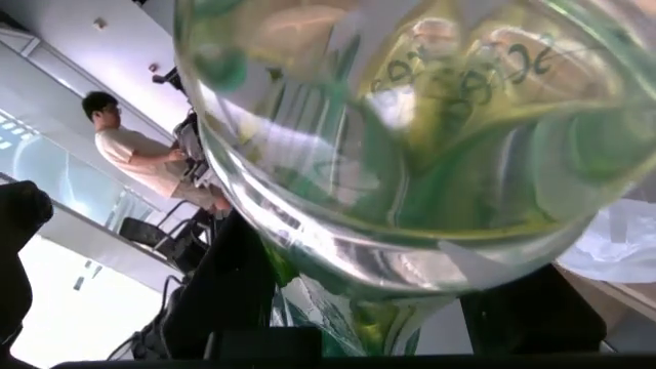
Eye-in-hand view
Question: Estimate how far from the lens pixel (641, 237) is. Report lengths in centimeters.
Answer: 38.7 centimetres

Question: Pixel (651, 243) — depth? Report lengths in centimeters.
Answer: 38.1 centimetres

